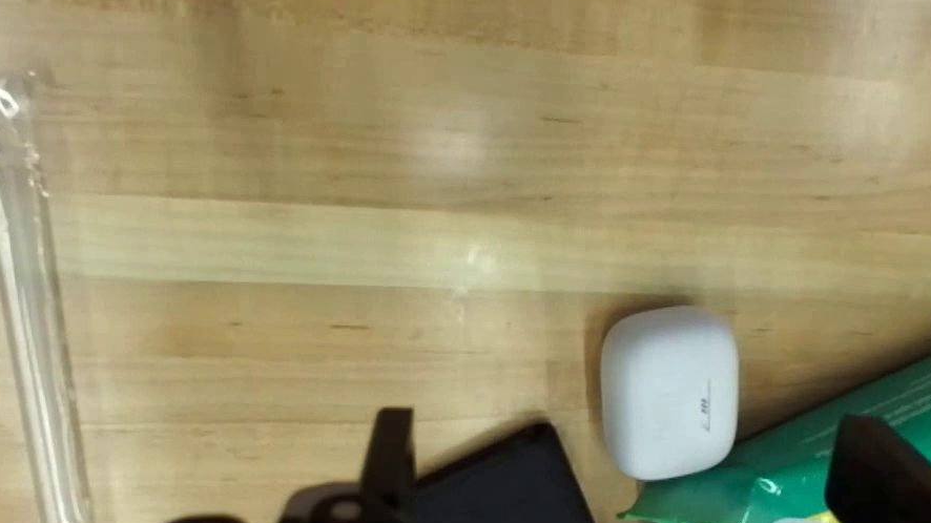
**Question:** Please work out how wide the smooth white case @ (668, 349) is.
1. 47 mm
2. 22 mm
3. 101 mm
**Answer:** 1. 47 mm

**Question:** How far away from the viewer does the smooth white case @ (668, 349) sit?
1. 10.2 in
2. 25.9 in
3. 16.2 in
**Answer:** 1. 10.2 in

